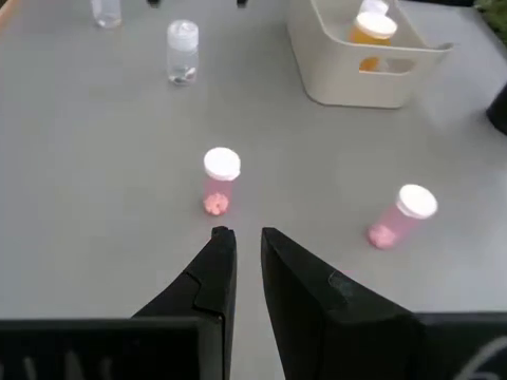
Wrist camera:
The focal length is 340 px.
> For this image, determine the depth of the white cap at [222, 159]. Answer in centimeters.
24.9 cm
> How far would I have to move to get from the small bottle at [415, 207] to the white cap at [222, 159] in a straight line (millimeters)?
141 mm
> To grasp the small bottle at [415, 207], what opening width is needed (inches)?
0.9 in
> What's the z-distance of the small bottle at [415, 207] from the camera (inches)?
9.5 in
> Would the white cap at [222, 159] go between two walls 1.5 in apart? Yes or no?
Yes
